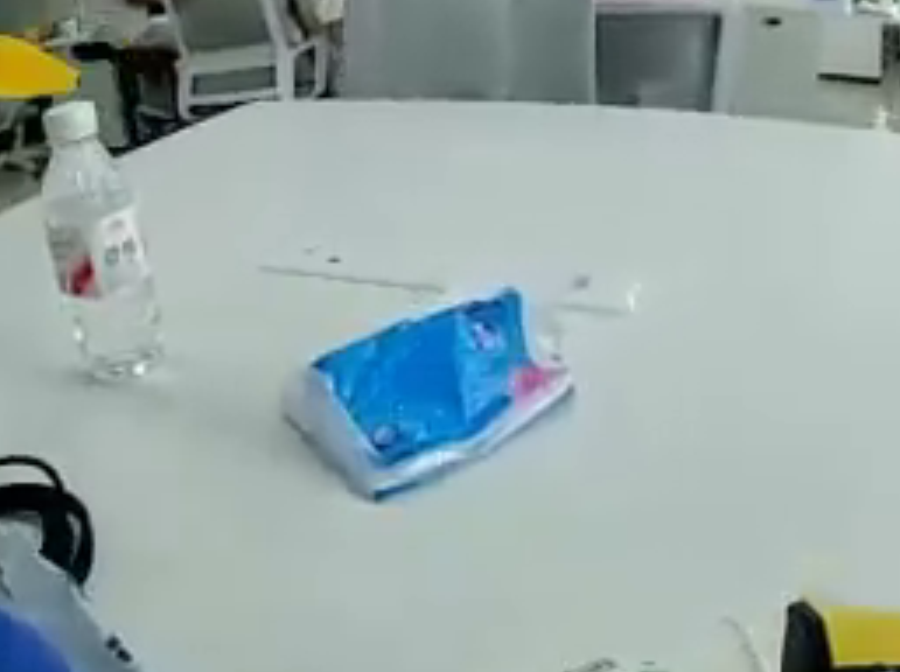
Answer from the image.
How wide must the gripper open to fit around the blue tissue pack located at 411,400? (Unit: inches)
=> Something like 3.3 in.
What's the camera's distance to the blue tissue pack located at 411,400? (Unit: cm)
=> 38.6 cm or so.
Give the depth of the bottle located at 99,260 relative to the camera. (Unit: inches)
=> 17.2 in, roughly.
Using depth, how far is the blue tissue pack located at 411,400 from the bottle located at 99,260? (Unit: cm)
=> Close to 20.6 cm.
